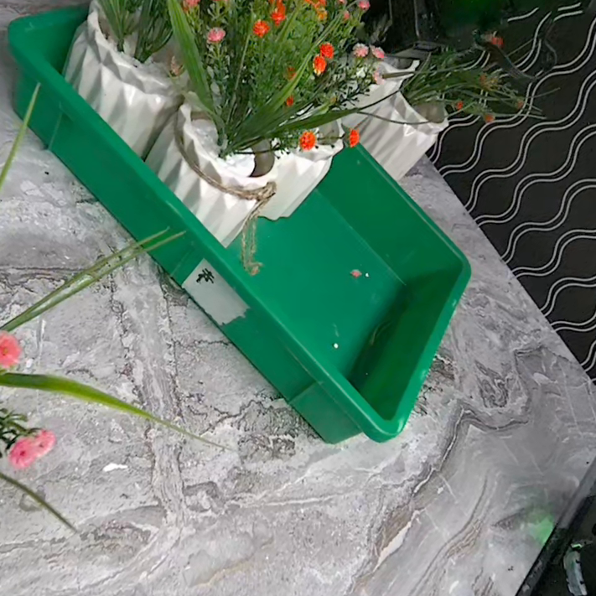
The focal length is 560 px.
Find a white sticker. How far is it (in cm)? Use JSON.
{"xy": [216, 290], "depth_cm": 40.2}
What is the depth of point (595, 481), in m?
0.587
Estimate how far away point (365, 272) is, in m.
0.557
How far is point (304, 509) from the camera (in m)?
0.391
